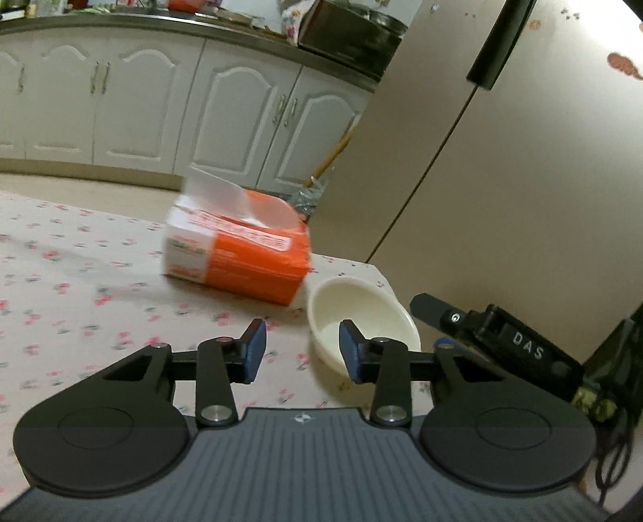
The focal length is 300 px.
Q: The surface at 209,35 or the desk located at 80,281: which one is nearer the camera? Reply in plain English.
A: For the surface at 209,35 versus the desk located at 80,281, closer to the camera is the desk located at 80,281.
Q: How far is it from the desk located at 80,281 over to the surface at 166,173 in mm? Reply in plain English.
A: The vector from the desk located at 80,281 to the surface at 166,173 has a length of 983 mm.
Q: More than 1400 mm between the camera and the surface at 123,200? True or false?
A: False
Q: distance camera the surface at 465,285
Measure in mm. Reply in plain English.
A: Relative to the camera, the surface at 465,285 sits at a depth of 454 mm.
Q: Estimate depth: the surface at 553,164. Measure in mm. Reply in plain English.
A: By my estimate, the surface at 553,164 is 308 mm from the camera.
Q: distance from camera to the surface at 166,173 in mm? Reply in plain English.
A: The range from the camera to the surface at 166,173 is 1065 mm.
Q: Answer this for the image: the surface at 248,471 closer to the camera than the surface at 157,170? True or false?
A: True
